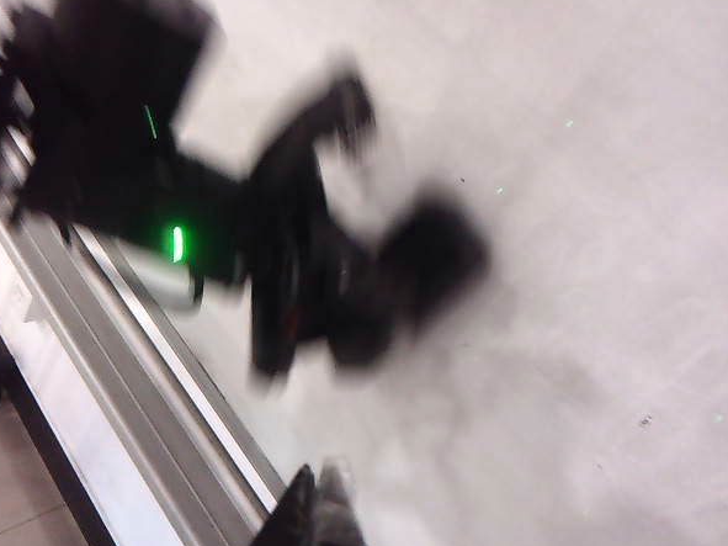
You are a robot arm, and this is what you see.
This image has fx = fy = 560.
Seen from the camera, the green light located at (177, 244) lies at a depth of 256 millimeters.
Depth-wise, the spot at pixel (67, 541) exceeds the spot at pixel (540, 3) by 1041 millimeters.
From the viewpoint of this photo, the spot at pixel (170, 202) is 251 millimeters away.
The depth of the spot at pixel (621, 26) is 272 millimeters.
In this photo, of the spot at pixel (373, 429) and the spot at pixel (437, 136), the more distant one is the spot at pixel (373, 429).
The camera sees the spot at pixel (420, 424) at a depth of 384 millimeters.
